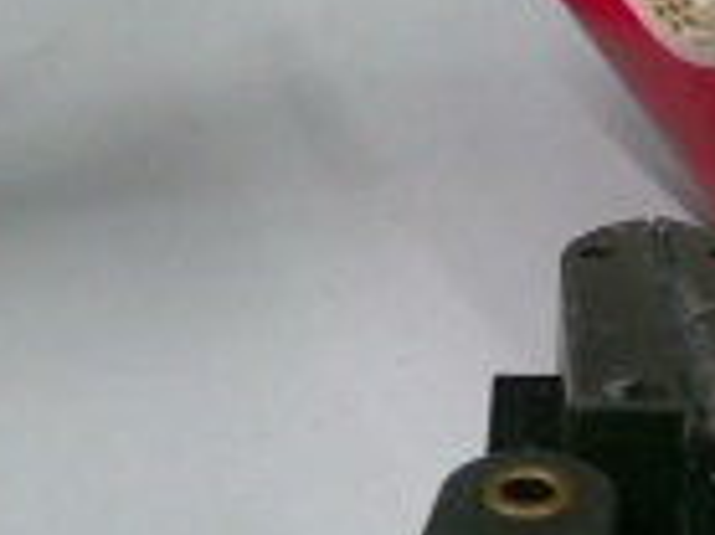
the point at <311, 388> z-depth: 244 millimeters
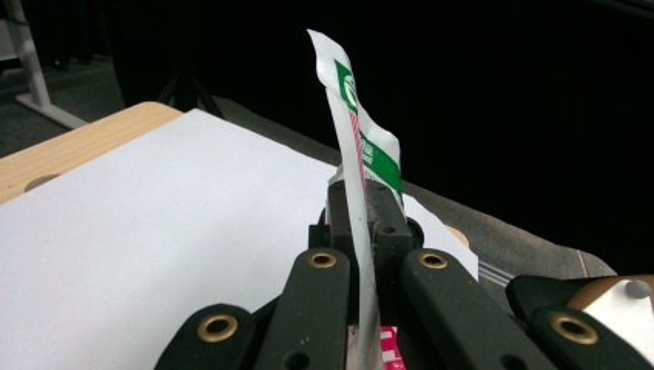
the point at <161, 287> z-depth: 315 millimeters
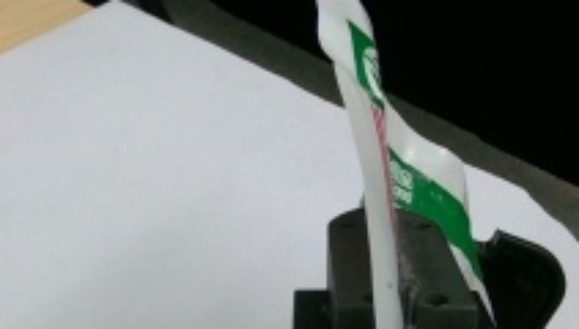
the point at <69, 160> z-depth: 401 millimeters
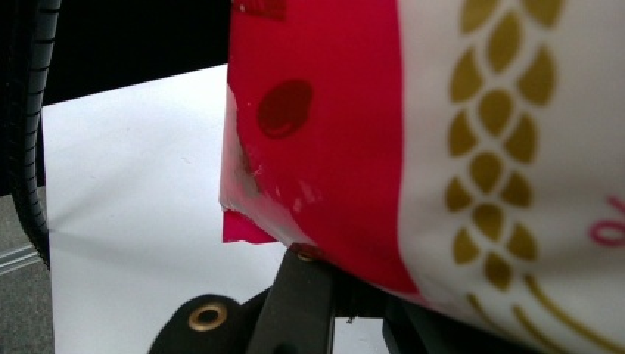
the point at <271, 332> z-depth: 54 millimeters
